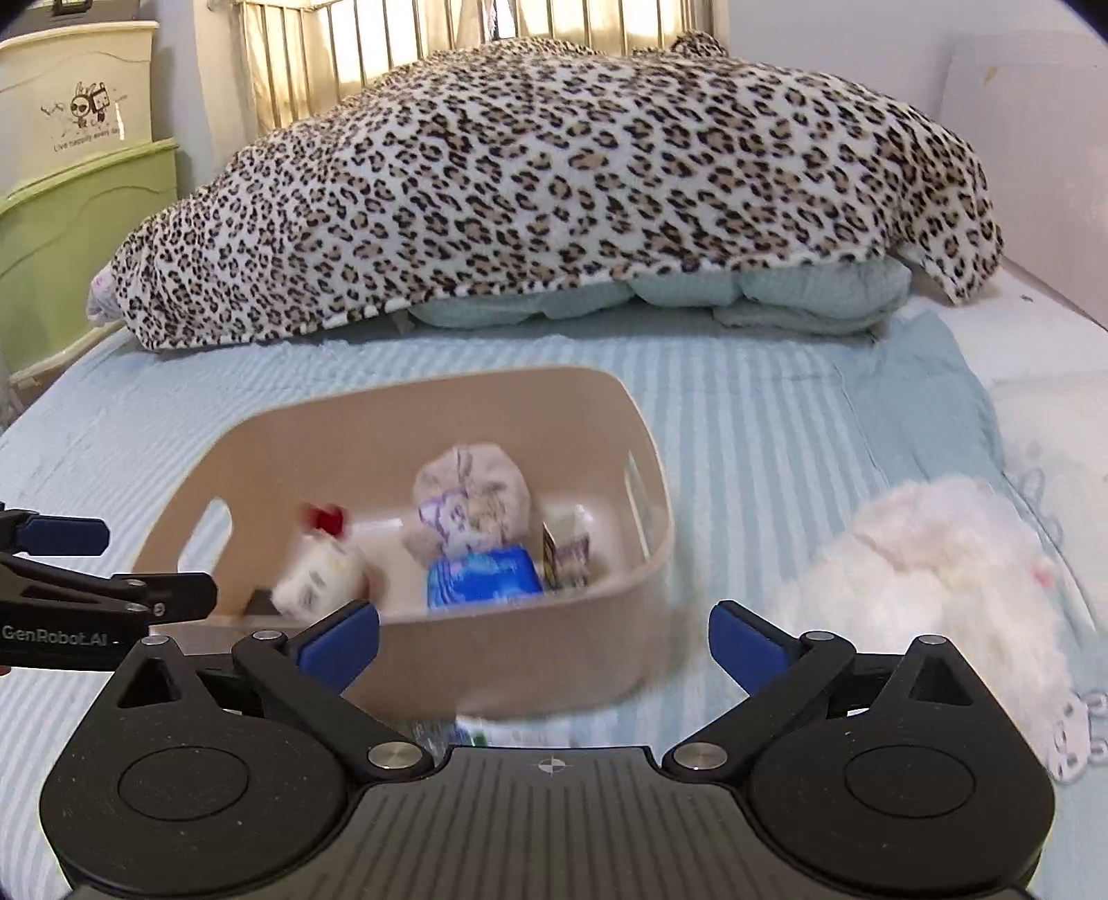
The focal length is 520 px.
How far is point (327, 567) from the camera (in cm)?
31.0
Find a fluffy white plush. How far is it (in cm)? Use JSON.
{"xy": [949, 581], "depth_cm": 18.0}
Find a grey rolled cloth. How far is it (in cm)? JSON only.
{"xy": [475, 496], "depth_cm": 33.4}
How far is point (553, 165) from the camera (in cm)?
49.2
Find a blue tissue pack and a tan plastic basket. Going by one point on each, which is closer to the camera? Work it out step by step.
Blue tissue pack: pixel (480, 586), depth ≈ 30.0 cm
Tan plastic basket: pixel (623, 589), depth ≈ 19.3 cm
Compare the depths: 19.3 < 30.0
Closer to the camera: tan plastic basket
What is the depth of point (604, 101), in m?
0.473
